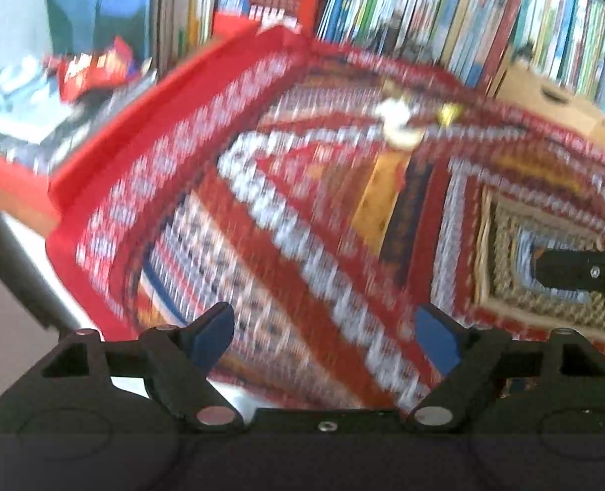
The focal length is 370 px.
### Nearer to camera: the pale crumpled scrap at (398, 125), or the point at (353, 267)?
Should be the point at (353, 267).

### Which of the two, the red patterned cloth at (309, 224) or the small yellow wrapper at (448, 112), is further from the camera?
The small yellow wrapper, I'd say.

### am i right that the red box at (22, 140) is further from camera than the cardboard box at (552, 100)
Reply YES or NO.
NO

